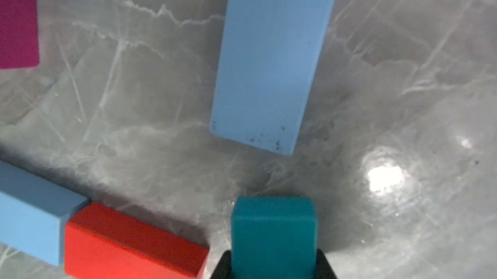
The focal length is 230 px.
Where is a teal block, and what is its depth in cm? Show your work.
Location: (273, 223)
Opposite edges: (232, 269), (314, 269)
Size in pixels = 314 - 232 = 82 px
True size ~ 2.8 cm
Distance = focal length * true size / size in pixels = 230 * 2.8 / 82 = 7.9 cm
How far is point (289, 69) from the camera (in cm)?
6.7
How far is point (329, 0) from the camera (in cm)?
6.1
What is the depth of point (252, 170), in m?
0.095
